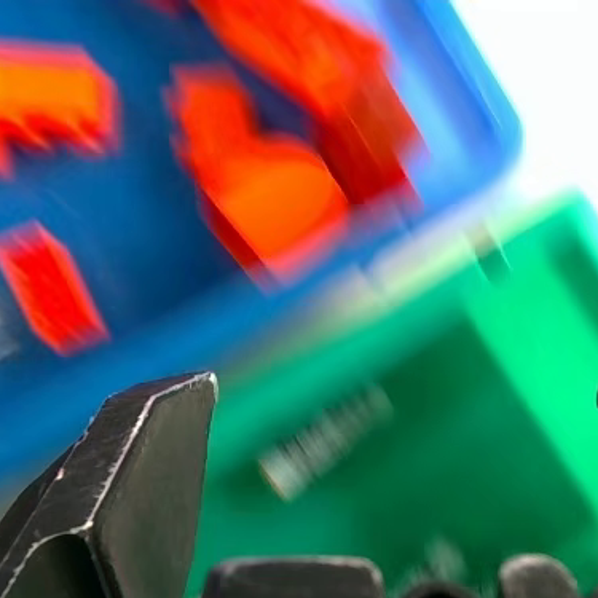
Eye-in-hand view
Question: From end to end, how long is the blurred battery?
[A] 0.08 m [B] 0.04 m
Answer: B

Question: Quick one: depth of the blurred battery?
[A] 0.10 m [B] 0.06 m [C] 0.19 m [D] 0.34 m
Answer: C

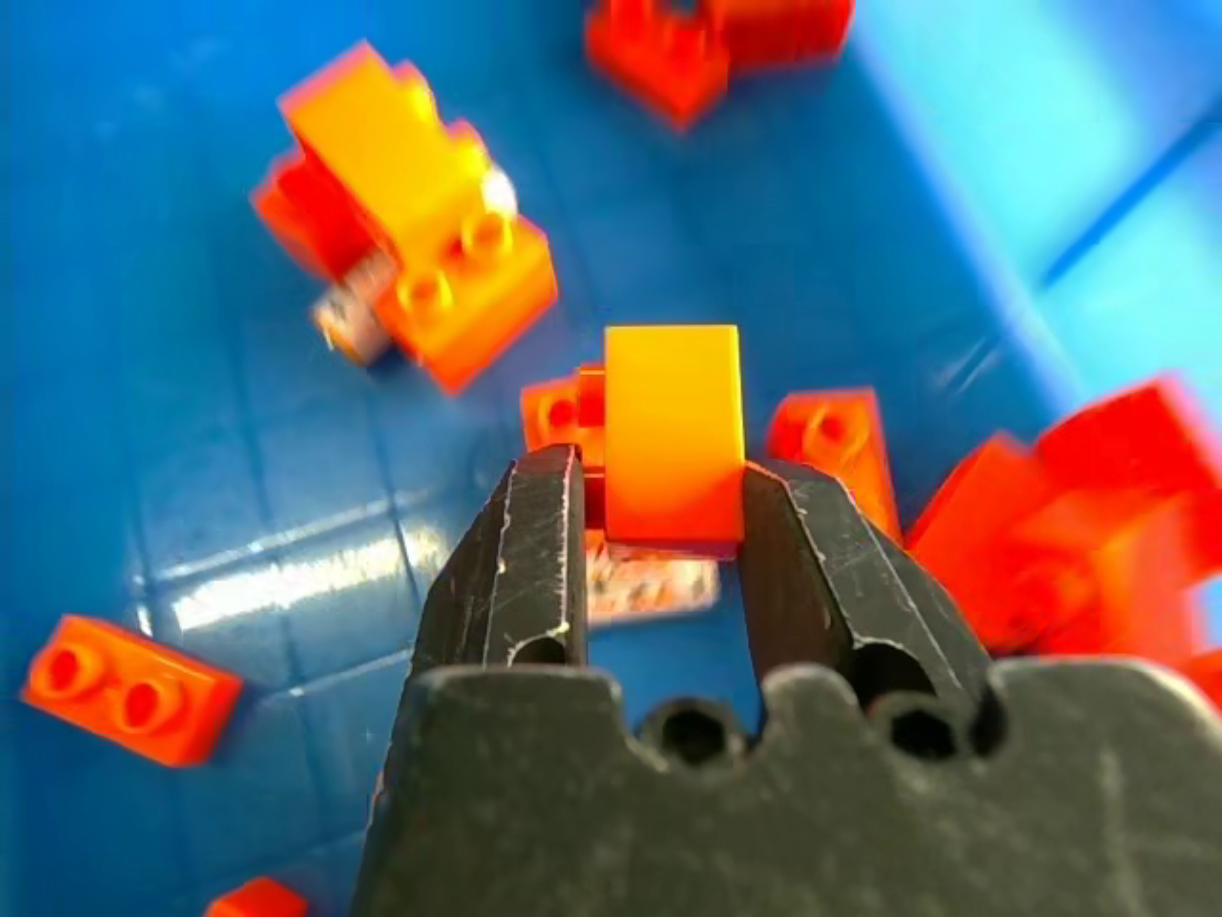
Question: From end to end, how long is the small orange brick?
[A] 0.05 m [B] 0.03 m
Answer: B

Question: Quick one: depth of the small orange brick?
[A] 0.03 m [B] 0.10 m [C] 0.05 m [D] 0.19 m
Answer: B

